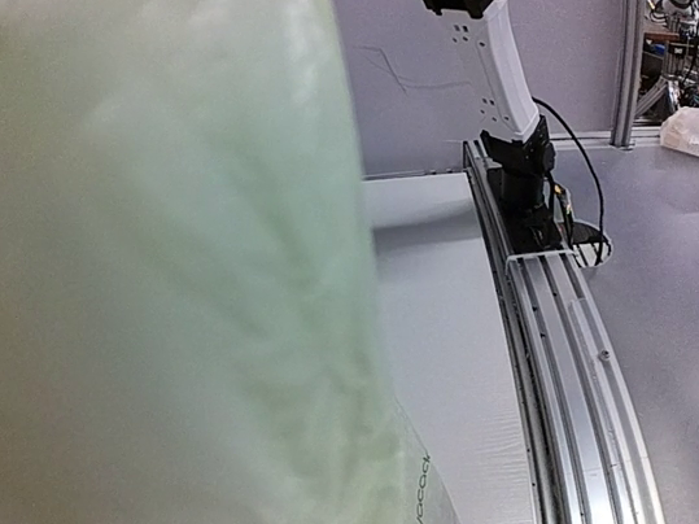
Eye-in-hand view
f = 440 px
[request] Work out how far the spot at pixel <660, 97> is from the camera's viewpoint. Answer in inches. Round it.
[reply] Its depth is about 77 in.
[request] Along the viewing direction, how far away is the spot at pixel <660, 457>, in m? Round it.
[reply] The spot at pixel <660, 457> sits about 0.32 m away.
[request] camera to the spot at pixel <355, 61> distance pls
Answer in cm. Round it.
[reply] It's 67 cm away.
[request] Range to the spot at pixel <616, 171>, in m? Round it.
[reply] 0.65 m, roughly.
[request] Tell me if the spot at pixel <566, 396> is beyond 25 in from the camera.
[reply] No
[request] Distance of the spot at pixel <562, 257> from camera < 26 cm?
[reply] No
